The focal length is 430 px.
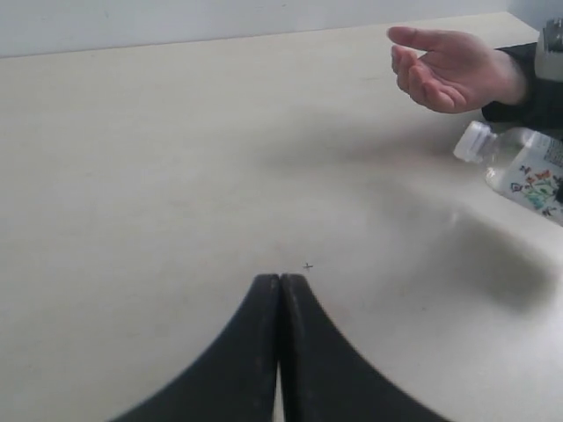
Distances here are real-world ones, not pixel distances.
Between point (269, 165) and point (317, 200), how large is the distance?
0.067m

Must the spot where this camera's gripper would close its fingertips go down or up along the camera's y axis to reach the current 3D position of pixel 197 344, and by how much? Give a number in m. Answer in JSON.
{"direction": "down", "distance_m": 0.082}

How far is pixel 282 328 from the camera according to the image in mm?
100

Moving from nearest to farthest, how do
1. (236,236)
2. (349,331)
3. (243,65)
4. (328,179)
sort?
1. (349,331)
2. (236,236)
3. (328,179)
4. (243,65)

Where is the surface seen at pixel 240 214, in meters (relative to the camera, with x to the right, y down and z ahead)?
(-0.038, 0.022, 0.416)

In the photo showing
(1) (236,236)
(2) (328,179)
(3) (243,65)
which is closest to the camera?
(1) (236,236)

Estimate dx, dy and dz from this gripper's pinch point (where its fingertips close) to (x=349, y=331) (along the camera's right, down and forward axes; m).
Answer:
(0.054, 0.080, 0.226)

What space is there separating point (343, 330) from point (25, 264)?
0.259 m

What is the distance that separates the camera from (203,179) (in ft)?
1.446

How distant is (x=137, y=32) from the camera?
1.908 ft

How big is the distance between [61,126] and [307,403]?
477 mm

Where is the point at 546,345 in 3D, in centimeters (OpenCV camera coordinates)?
(22.4, 12.9, 36.6)

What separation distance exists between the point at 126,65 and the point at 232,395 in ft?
1.855

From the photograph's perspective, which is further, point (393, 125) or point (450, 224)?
point (393, 125)

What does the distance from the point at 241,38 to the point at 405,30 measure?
0.977ft

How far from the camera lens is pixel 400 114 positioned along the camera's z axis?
572 millimetres

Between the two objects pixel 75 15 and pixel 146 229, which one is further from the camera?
pixel 75 15

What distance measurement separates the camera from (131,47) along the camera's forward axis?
1.933ft

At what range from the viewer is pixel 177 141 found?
1.557 ft

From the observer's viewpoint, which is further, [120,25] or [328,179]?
[120,25]

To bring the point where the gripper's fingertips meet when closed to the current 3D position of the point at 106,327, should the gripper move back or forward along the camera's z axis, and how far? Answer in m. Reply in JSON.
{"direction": "forward", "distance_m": 0.203}

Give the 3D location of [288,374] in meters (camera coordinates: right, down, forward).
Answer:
(0.002, 0.038, 0.090)

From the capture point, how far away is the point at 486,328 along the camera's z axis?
36.8cm

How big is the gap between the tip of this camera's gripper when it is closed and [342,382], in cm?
5.2

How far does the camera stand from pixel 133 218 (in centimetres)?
39.5

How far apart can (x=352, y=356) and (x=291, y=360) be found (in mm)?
14

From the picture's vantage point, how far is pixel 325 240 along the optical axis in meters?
0.406
